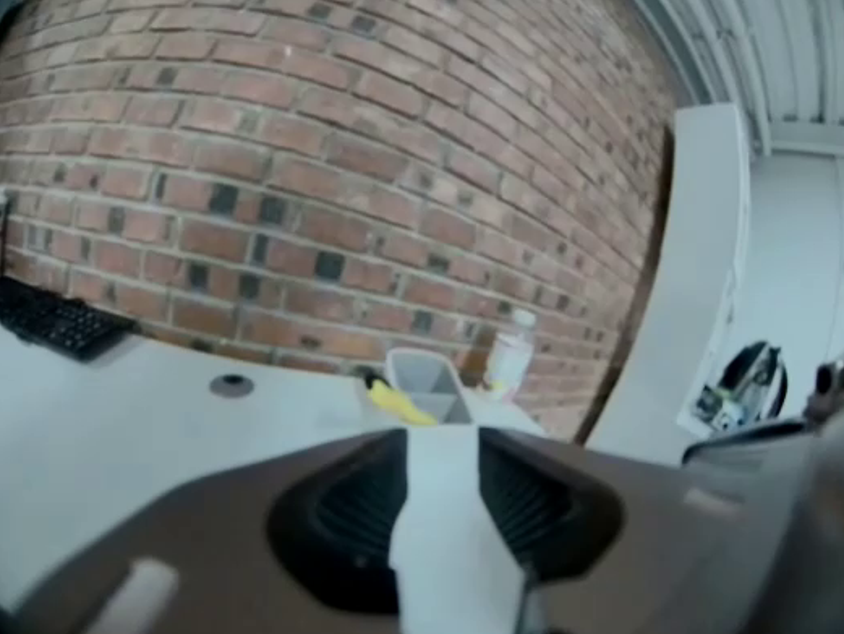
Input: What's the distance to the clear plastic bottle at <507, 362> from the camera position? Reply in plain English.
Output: That's 41.2 centimetres.
